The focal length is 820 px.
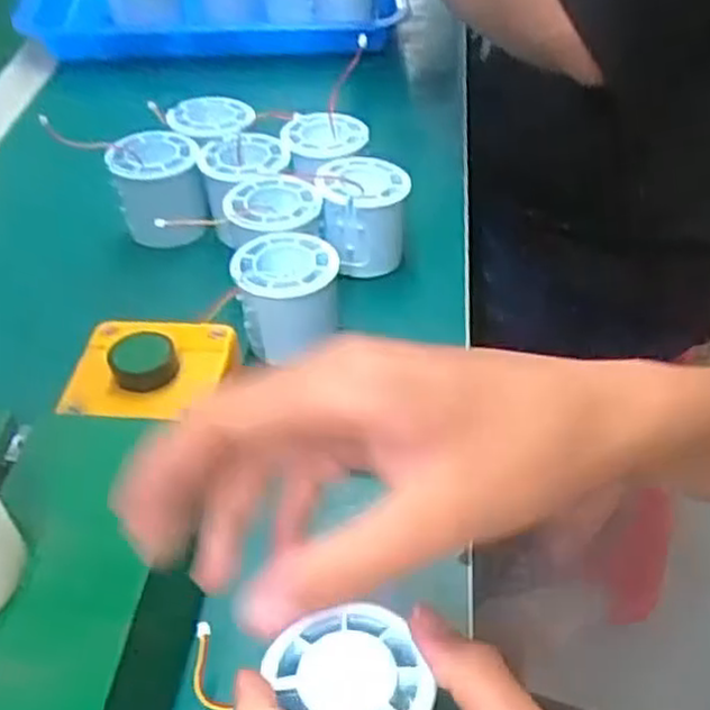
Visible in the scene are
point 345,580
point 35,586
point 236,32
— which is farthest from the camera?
point 236,32

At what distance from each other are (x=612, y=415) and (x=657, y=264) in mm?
544

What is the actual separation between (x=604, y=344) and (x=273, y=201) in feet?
1.348

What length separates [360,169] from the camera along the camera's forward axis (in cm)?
50.2

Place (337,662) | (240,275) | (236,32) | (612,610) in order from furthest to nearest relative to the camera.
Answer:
(236,32), (612,610), (240,275), (337,662)

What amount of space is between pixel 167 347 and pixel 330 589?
0.181m

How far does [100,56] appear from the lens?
0.739 m

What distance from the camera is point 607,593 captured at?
1.647 feet

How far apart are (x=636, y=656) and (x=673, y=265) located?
1.258 ft

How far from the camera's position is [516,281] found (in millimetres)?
725

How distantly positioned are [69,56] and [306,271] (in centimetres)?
42.6

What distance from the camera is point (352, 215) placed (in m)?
0.481

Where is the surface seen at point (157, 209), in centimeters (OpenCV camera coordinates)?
(-12.1, -8.9, 53.1)

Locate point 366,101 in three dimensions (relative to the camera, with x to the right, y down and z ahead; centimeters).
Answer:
(1.1, -19.9, 67.1)

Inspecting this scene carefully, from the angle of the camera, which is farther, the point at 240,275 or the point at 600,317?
the point at 600,317

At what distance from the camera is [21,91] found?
734mm

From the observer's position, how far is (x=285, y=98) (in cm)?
73.9

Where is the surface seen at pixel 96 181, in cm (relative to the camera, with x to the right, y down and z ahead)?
(-18.8, -12.5, 63.4)

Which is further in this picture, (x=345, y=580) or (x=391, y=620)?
(x=391, y=620)

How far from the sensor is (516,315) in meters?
0.739

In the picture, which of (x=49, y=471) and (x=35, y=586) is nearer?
(x=35, y=586)

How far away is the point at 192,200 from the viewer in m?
0.524

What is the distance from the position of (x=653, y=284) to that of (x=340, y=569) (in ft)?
1.990
